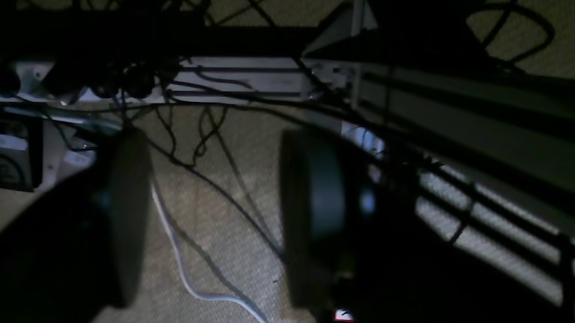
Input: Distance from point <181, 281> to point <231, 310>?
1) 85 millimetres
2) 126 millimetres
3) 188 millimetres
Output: 1
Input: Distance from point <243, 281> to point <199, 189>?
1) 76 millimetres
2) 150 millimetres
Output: 2
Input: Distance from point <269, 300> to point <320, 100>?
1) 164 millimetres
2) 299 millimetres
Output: 2
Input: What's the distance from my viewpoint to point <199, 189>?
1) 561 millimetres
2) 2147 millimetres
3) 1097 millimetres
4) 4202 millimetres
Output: 1
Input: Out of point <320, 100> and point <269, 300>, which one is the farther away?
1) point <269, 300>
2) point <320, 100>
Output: 1
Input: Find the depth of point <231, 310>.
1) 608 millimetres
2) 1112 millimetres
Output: 1
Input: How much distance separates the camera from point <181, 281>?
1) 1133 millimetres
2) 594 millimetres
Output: 2
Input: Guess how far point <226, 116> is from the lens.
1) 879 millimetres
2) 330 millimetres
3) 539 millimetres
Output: 3
